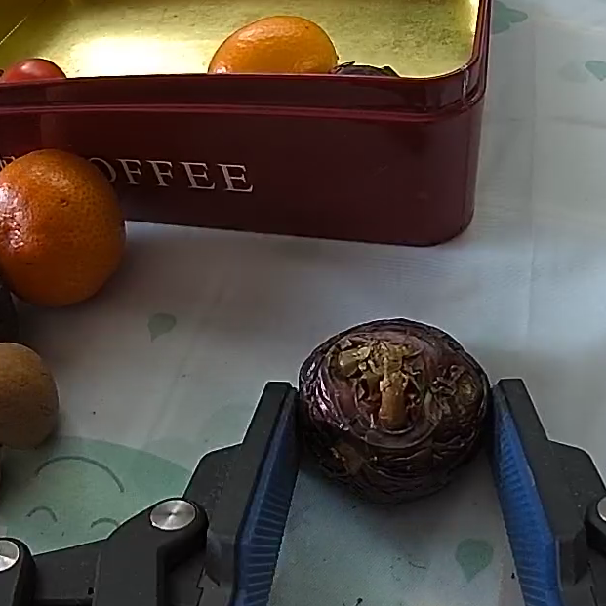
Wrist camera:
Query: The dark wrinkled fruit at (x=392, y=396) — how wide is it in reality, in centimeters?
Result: About 3.5 cm, judging by the image.
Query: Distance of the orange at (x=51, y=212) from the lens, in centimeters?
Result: The depth is 12.9 cm.
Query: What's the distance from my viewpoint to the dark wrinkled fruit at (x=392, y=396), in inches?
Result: I'd estimate 4.2 in.
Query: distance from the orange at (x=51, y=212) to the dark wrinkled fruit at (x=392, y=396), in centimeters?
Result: The distance is about 9.3 cm.
